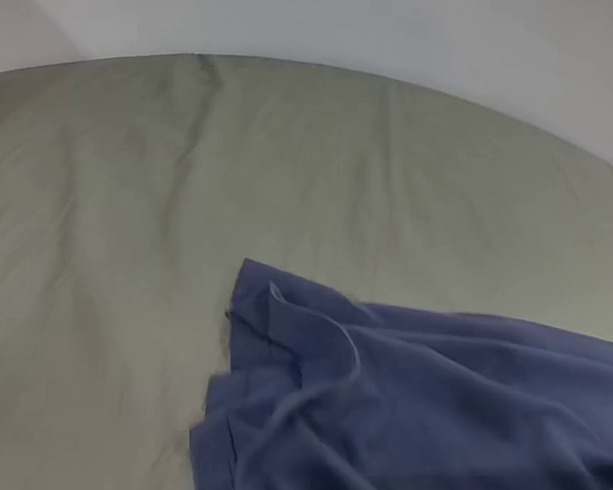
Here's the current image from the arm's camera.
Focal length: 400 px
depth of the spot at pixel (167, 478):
143 mm
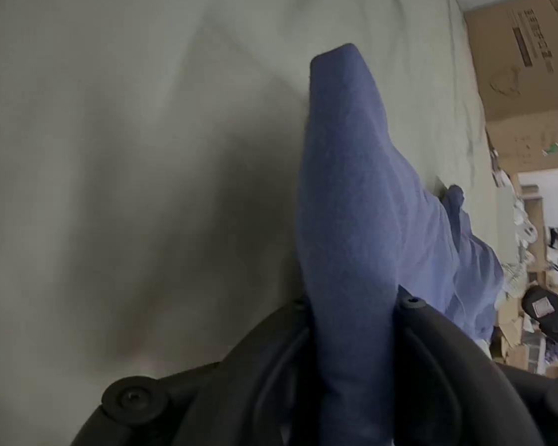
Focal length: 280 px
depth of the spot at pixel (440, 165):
300 mm
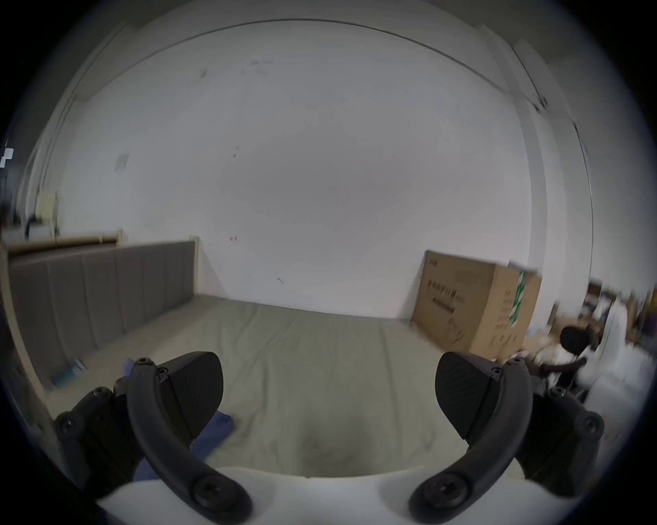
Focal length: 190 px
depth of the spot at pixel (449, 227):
1214 mm
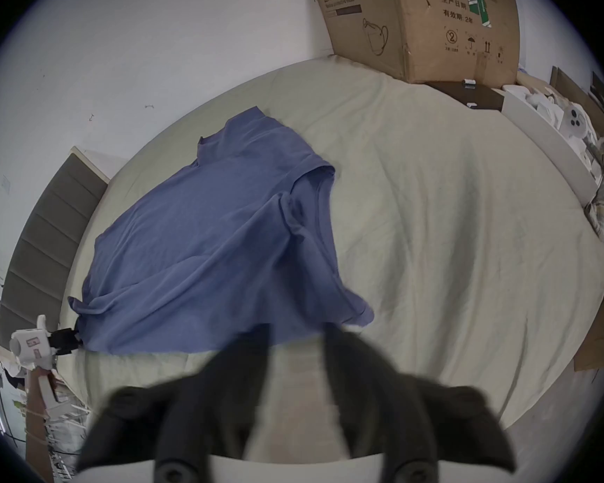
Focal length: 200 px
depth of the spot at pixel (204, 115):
572 mm
